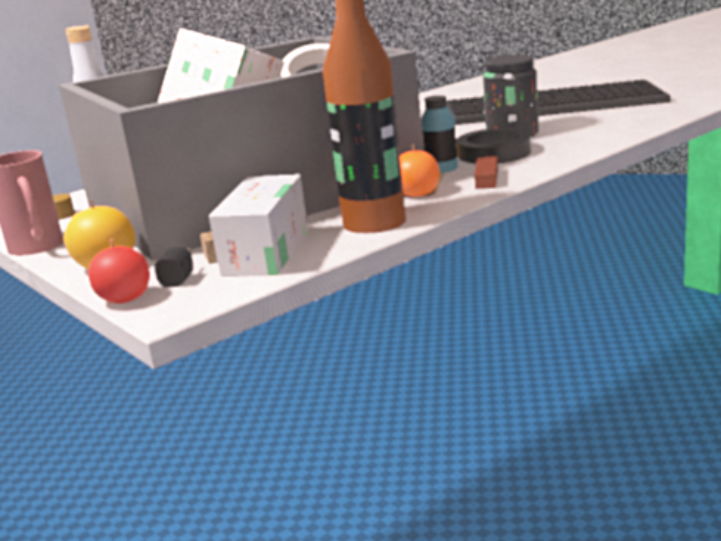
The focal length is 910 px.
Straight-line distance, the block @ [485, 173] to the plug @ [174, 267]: 42 centimetres.
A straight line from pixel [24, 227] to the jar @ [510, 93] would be 68 centimetres long.
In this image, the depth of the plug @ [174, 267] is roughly 95 centimetres.
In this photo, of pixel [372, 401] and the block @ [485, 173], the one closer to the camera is the block @ [485, 173].
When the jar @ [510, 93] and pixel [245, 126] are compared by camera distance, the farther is the jar @ [510, 93].
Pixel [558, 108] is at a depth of 145 centimetres.
